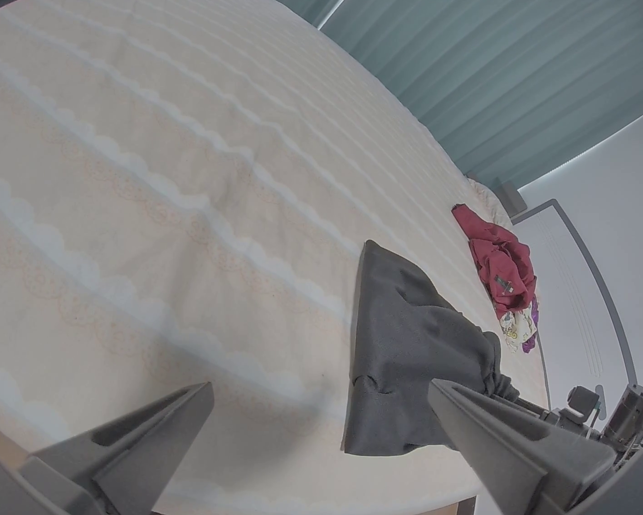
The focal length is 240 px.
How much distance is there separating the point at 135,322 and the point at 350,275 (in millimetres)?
181

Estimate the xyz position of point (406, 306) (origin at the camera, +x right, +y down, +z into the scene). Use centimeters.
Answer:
(8.4, 4.8, 22.4)

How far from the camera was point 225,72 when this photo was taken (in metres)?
0.257

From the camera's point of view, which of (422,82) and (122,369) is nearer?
(122,369)

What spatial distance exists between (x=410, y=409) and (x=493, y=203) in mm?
1477

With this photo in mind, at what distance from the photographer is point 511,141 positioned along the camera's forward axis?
1.311 meters

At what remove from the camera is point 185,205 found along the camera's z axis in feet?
0.501

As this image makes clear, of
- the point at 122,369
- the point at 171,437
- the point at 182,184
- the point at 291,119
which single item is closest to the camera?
the point at 171,437

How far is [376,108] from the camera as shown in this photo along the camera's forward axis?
634 millimetres

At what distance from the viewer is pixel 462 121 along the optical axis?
1.326 meters

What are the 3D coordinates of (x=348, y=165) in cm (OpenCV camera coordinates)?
(3.9, -13.4, 33.2)

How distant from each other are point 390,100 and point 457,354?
101.3cm

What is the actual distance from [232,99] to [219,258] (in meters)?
0.209

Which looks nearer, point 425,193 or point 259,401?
point 259,401

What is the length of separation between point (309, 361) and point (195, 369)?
0.079m

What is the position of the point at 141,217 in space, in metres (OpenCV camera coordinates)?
(-0.116, -0.027, 0.129)

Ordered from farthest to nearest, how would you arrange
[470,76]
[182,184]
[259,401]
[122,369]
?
[470,76], [182,184], [259,401], [122,369]

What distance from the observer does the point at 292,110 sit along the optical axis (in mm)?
309

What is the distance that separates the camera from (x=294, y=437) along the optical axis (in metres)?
0.125

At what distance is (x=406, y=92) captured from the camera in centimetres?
128.1

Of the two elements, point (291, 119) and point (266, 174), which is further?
point (291, 119)

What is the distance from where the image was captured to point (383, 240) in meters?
0.300
